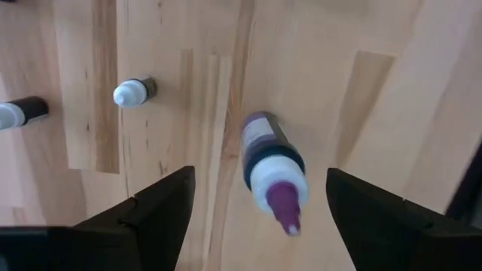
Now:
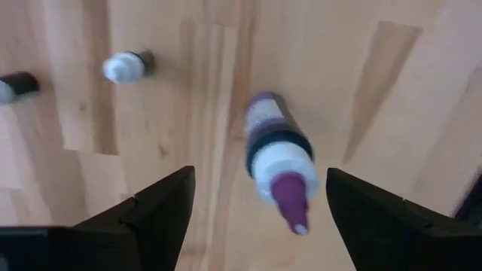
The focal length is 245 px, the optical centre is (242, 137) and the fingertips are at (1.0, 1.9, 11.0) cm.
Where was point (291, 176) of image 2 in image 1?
[285, 185]
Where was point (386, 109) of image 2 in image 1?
[370, 124]
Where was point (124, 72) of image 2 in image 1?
[130, 97]
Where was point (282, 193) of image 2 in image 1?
[276, 199]
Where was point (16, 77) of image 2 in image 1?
[27, 101]
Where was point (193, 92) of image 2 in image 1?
[191, 114]
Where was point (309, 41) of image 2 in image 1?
[296, 66]
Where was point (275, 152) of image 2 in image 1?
[270, 164]
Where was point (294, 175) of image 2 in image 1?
[287, 184]
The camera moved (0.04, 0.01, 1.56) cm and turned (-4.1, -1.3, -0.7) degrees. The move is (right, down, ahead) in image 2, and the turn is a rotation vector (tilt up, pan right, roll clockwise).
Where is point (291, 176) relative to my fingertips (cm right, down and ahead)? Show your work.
In image 1: (285, 185)
Lens distortion: small
With the camera's turn undone = (285, 185) rotated by (4.1, 1.3, 0.7) degrees = (290, 168)
Parallax in y = 168 - 176 = -8 px, too small to triangulate
Depth ≈ 9.9 cm
Right of the camera = (x - centre x) × depth / focal length = (291 - 242) × 9.9 / 245 = 2.0 cm
Down from the camera = (y - centre y) × depth / focal length = (176 - 137) × 9.9 / 245 = 1.6 cm
Offset = (right, down, depth) - fingertips = (2.0, 1.6, 9.9) - (1.0, 1.9, 11.0) = (1.0, -0.3, -1.1) cm
Would closing now pinch that exact spot? yes
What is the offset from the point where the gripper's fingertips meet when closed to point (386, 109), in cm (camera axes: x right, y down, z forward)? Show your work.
In image 1: (370, 124)
Lens distortion: small
With the camera's turn undone = (370, 124) rotated by (4.1, 1.3, 0.7) degrees = (378, 108)
Parallax in x = 378 - 386 = -8 px, too small to triangulate
Depth ≈ 19.5 cm
Right of the camera ≈ 11.6 cm
Down from the camera ≈ -2.3 cm
Offset = (right, down, depth) - fingertips = (11.6, -2.3, 19.5) - (1.0, 1.9, 11.0) = (10.6, -4.2, 8.5) cm
Would closing now pinch that exact spot? no
